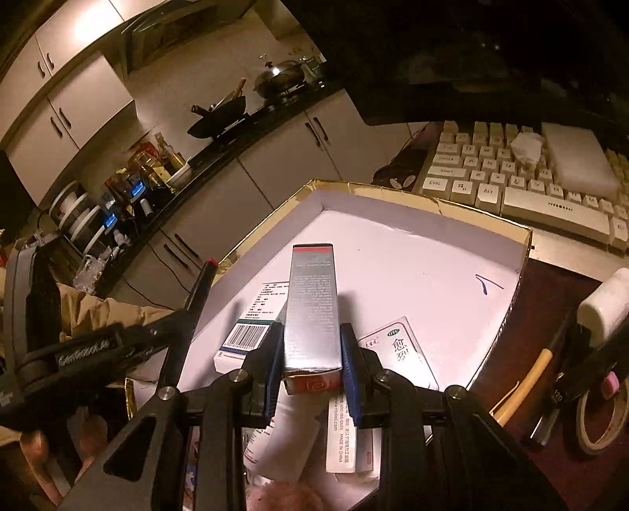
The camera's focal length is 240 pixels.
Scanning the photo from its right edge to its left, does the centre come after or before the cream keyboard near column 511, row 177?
after

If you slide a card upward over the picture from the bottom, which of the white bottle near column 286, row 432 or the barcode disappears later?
the barcode

